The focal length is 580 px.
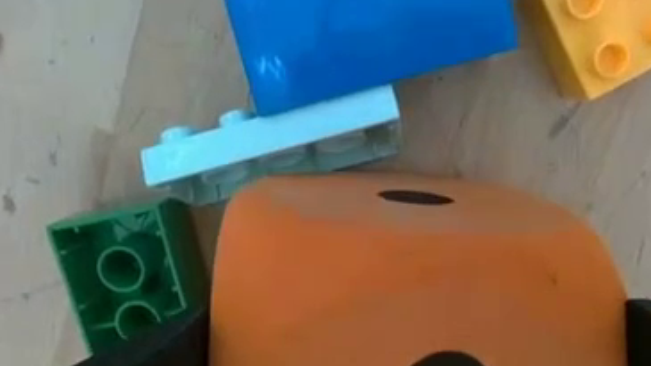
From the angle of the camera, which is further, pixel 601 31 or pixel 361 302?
pixel 601 31

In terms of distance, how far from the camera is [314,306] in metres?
0.091

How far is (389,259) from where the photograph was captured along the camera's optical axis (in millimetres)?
92

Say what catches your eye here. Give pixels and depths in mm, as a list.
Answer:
- green brick (122, 266): 153 mm
- light blue plate (270, 145): 140 mm

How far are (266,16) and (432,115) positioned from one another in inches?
2.15

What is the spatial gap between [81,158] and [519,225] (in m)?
0.124

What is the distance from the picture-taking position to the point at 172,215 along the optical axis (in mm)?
154

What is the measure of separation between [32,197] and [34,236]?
0.040ft

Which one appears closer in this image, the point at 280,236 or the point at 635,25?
the point at 280,236

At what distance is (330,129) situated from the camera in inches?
5.41

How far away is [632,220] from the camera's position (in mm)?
162

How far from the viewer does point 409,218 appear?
102mm

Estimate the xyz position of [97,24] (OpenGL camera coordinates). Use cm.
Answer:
(-6.0, 4.1, -15.8)

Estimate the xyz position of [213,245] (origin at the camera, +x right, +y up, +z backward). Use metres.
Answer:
(-0.033, -0.019, -0.171)

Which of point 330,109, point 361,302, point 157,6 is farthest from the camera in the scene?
point 157,6

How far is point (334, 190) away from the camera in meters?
0.124

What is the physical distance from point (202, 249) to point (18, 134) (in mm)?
60

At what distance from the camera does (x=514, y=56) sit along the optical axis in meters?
0.153
